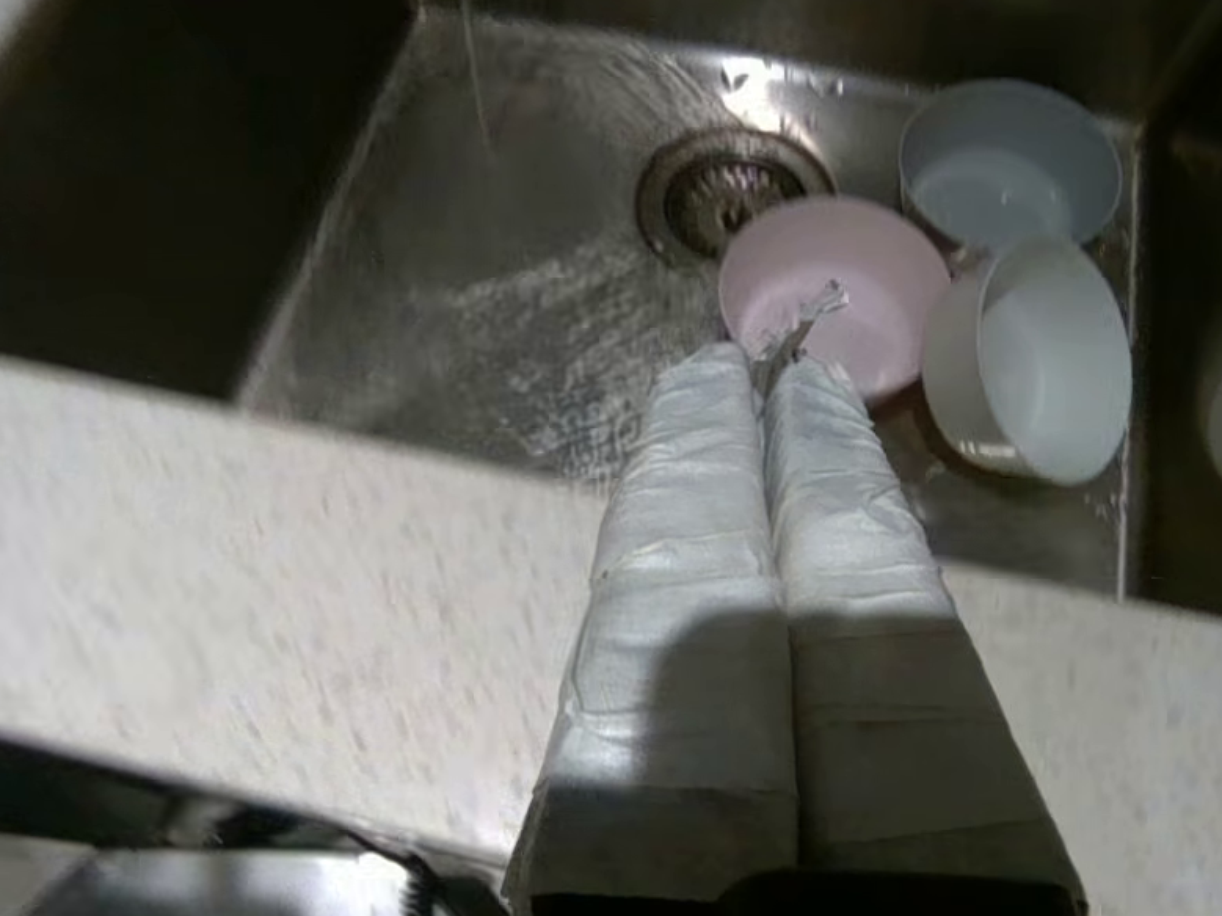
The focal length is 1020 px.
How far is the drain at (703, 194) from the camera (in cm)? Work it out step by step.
True span: about 10.7 cm
Edges: (642, 230), (793, 143)
Apparent span = sqrt((793 - 642)^2 + (230 - 143)^2) = 174 px
Distance from the camera = focal length * true span / apparent span = 1020 * 10.7 / 174 = 62.7 cm
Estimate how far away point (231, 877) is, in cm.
83.8
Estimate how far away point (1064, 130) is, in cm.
55.6
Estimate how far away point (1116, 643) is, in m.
0.25
